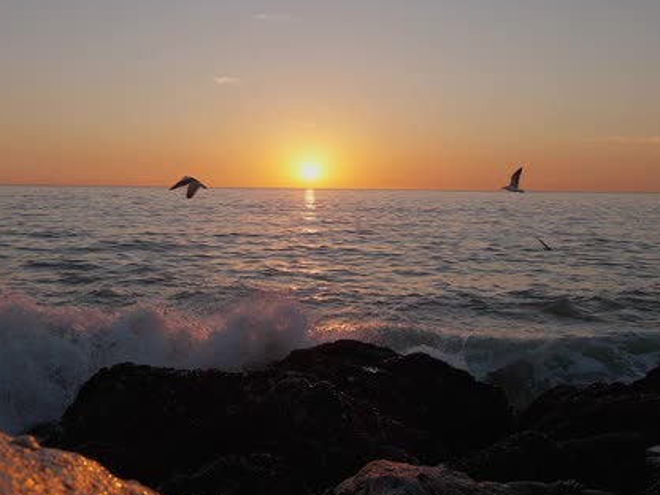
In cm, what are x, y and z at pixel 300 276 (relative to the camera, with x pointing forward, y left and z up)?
(2097, 85, -85)

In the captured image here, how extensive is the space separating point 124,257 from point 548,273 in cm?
1301

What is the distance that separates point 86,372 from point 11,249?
15201mm

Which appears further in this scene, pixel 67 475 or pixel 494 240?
pixel 494 240

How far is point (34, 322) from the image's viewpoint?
1042 centimetres

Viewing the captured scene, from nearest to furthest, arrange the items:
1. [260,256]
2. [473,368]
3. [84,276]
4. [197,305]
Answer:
[473,368] < [197,305] < [84,276] < [260,256]

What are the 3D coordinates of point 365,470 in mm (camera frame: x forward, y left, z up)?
(3541, -171, -1079)

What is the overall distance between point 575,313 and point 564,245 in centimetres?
1697

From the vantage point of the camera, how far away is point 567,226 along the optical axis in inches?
1827

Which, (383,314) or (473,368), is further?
(383,314)

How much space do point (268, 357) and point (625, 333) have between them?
21.4 ft

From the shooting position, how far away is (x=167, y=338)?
11.4 m

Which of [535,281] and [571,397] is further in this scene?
[535,281]

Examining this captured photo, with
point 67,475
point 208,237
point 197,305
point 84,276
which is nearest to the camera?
point 67,475

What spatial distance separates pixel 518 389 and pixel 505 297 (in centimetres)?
707

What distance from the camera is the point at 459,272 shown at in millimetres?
22409

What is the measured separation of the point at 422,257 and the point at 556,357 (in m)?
14.6

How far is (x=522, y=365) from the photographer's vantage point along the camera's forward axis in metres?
11.6

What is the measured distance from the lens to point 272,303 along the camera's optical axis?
13.2m

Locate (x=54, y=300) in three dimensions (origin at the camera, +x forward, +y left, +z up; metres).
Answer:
(15.09, 5.82, -1.13)

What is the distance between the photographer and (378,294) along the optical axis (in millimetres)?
18160

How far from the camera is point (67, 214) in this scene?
4352cm

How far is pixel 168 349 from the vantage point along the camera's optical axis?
1117 cm
